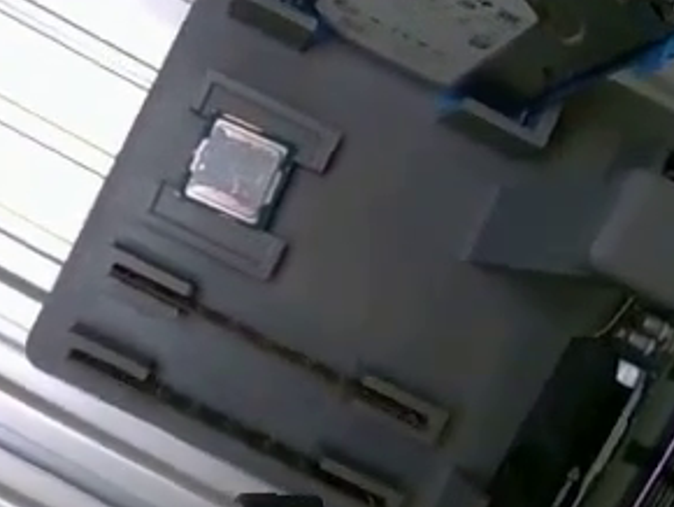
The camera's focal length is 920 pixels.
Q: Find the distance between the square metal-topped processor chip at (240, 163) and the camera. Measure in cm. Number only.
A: 35.5
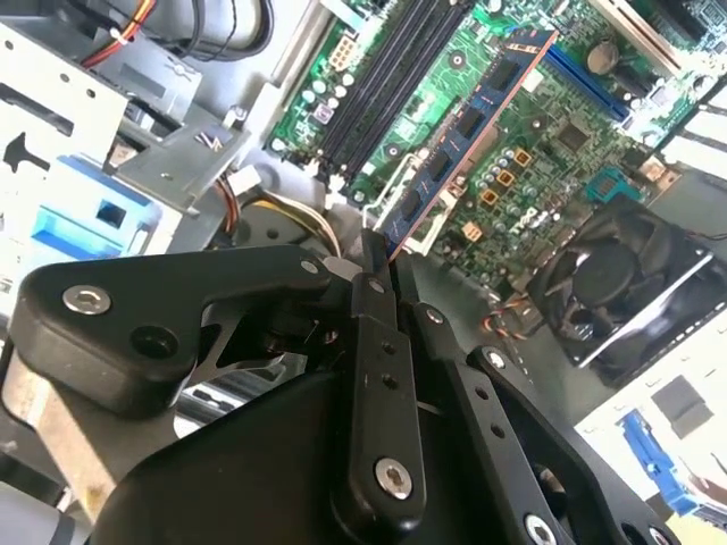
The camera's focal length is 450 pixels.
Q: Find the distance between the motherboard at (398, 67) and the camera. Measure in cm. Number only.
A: 30.0
